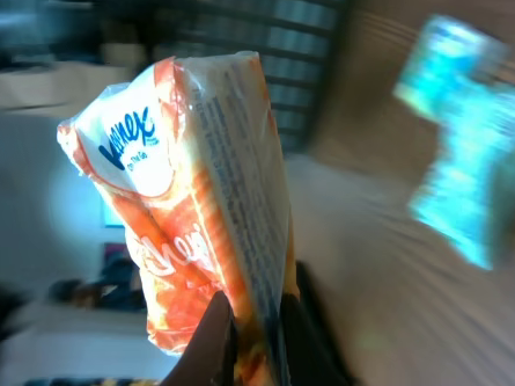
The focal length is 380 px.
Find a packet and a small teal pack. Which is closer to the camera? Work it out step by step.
Packet: at (171, 143), depth ≈ 7.9 cm
Small teal pack: at (457, 56), depth ≈ 28.5 cm
Compare the depths: 7.9 < 28.5
Closer: packet
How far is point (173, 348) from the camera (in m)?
0.110
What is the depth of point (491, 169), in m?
0.247
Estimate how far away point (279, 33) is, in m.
0.477
